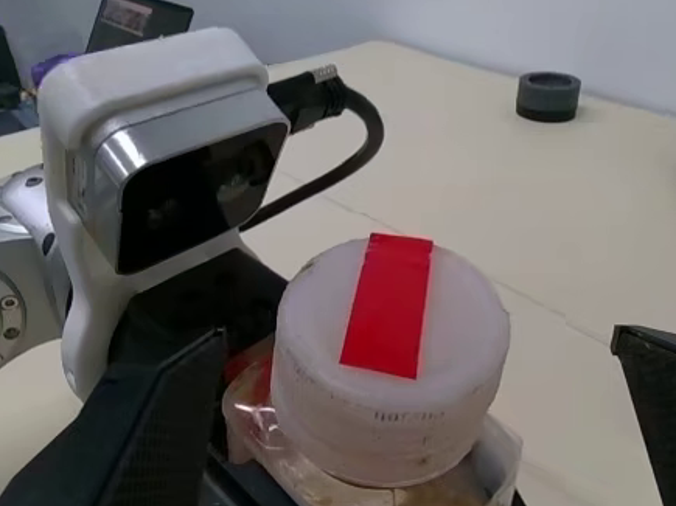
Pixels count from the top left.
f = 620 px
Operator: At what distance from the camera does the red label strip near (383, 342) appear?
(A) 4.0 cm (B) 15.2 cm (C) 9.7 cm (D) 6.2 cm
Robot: C
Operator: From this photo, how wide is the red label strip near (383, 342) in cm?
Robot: 1.2 cm
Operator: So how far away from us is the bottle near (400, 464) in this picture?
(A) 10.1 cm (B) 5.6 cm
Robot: A
